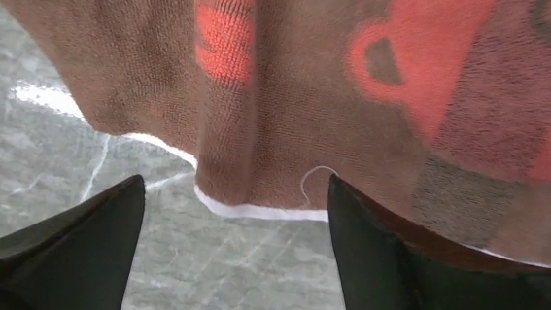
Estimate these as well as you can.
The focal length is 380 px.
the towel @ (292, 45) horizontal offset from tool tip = 26 millimeters to the right.
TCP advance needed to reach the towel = 67 millimeters.
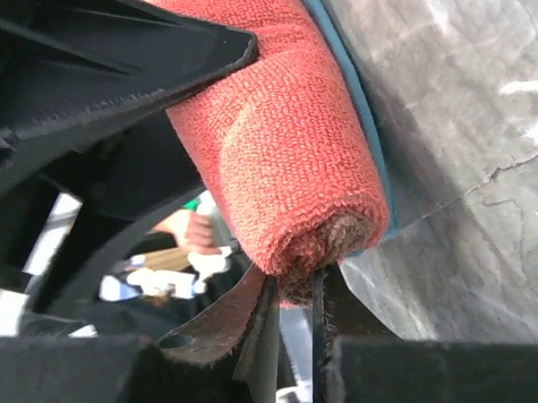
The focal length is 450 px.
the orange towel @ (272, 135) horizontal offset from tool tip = 6 millimeters to the left.
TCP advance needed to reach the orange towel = 9 millimeters.
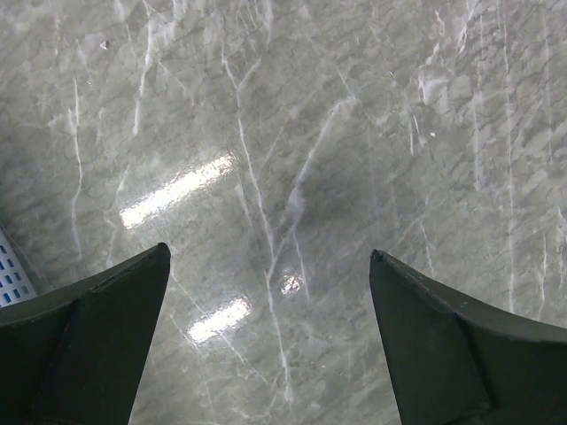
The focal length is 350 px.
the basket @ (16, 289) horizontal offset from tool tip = 175 millimeters to the left.
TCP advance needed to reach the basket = 25 millimeters.
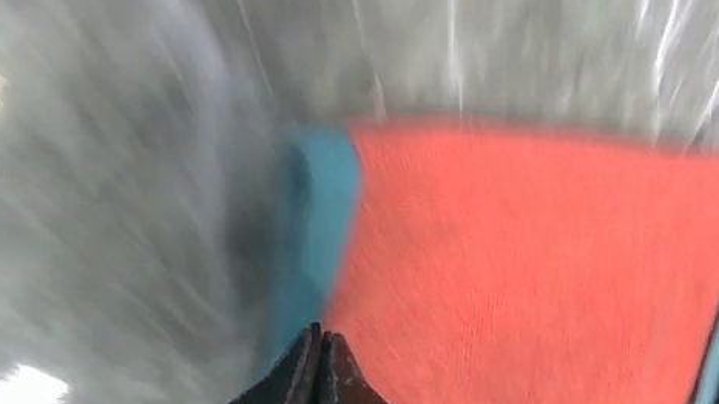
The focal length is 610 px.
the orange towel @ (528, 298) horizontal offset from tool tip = 66 millimeters to the right.
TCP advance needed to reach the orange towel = 40 millimeters.
